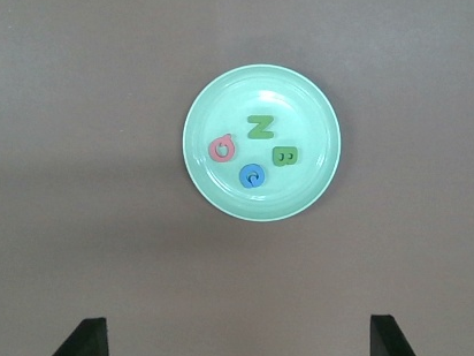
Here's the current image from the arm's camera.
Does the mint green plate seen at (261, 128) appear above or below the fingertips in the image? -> Above
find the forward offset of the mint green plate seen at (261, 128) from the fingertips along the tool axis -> 0.422 m
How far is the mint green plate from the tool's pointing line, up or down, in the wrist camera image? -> Up 0.055 m
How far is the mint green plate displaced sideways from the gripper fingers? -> Right 0.006 m
